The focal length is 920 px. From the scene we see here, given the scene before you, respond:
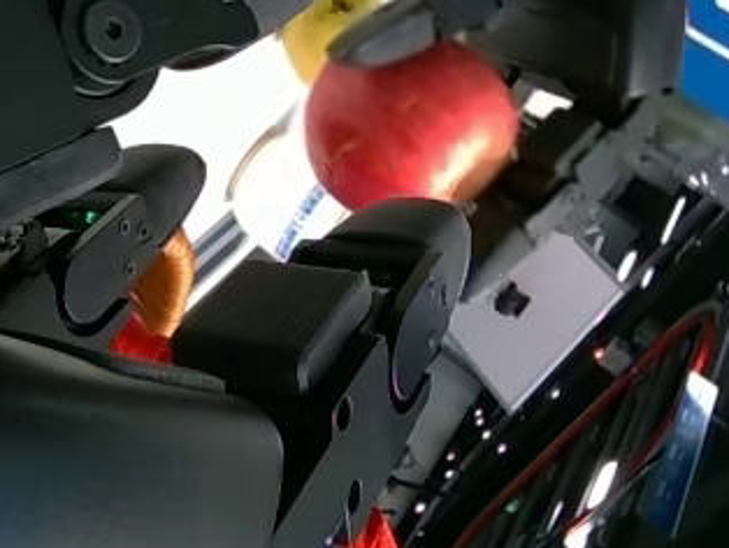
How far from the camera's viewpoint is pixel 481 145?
12.84 inches

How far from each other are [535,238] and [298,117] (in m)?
0.292

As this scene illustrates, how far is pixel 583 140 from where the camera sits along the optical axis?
34.8cm

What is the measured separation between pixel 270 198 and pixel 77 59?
0.520 meters

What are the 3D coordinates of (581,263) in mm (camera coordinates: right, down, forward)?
(412, -24, 1807)

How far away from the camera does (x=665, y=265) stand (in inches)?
225.91

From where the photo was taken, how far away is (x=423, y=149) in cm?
31.6

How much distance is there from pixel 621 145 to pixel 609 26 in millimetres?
47

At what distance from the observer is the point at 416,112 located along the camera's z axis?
0.315 m

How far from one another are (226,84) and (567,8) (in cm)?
20.8

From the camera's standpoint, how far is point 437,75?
1.041 ft

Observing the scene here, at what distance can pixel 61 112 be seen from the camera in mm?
82

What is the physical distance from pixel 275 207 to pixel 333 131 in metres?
0.278

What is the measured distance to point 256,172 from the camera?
1.951 feet

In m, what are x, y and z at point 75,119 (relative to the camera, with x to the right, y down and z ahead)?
(-0.027, -0.014, 0.083)

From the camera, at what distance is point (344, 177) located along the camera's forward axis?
0.327 m

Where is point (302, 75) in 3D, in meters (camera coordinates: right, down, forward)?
(-0.034, -0.109, 0.494)
